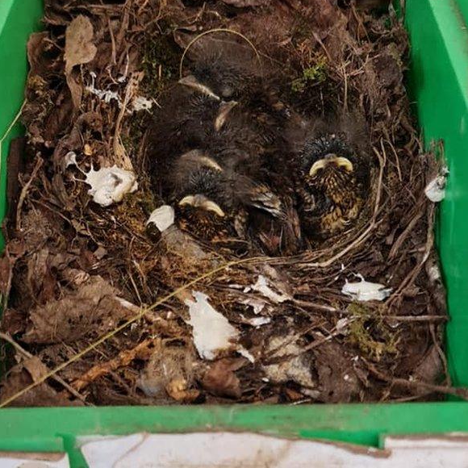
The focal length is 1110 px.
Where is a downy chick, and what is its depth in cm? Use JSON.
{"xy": [330, 172], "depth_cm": 37.2}
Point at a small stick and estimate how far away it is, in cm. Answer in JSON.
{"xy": [424, 386], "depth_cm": 30.7}
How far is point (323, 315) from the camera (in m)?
0.332
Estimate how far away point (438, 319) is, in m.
0.324
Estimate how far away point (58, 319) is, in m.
0.327
